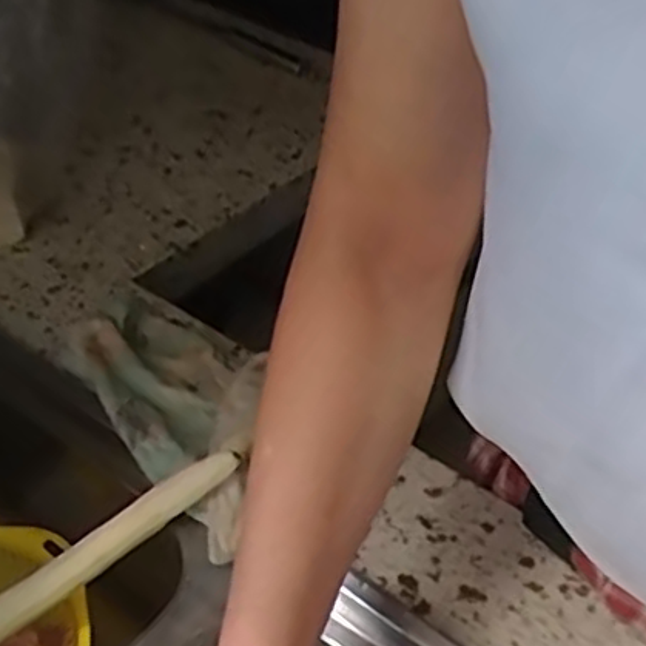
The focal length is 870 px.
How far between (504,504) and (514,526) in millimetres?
17

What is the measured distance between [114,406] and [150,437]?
0.113 ft

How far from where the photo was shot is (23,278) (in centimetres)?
69.5

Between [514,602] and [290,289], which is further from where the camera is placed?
[514,602]

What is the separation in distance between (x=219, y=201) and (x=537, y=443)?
1.667 feet

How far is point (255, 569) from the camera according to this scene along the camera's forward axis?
14.15 inches

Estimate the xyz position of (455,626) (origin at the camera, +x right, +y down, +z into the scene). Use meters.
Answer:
(0.075, 0.170, 0.471)

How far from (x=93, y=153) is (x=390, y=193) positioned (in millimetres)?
575

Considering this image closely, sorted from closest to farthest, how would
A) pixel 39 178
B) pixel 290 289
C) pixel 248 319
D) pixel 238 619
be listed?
1. pixel 238 619
2. pixel 290 289
3. pixel 39 178
4. pixel 248 319

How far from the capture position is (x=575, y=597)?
48.7cm

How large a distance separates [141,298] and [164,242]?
0.291 feet

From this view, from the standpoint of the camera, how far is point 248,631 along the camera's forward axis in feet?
1.151

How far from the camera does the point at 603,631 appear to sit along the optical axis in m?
0.473

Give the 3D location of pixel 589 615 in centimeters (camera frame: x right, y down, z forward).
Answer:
(15.2, 16.6, 47.9)

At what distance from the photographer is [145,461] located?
53.9 cm

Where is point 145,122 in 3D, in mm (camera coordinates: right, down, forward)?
(-174, -193, 890)

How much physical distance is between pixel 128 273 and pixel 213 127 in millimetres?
242

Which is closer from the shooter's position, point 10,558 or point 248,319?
point 10,558

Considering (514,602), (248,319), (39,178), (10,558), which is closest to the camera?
(514,602)

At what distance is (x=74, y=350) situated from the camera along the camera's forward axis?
1.993 ft

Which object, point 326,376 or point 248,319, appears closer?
point 326,376

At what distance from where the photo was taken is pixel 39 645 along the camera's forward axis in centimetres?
58.8

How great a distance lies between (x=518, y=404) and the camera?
334 millimetres
